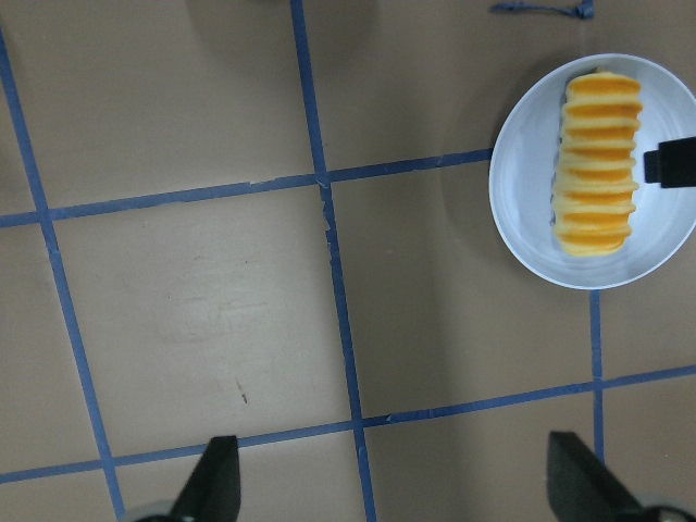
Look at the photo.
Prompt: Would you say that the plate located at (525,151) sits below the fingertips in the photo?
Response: No.

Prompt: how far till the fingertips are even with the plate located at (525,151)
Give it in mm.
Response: Around 302 mm forward.

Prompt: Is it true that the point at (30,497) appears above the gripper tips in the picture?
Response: No.

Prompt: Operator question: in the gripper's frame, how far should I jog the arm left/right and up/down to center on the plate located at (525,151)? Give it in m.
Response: Move 0.140 m right and 0.123 m up.

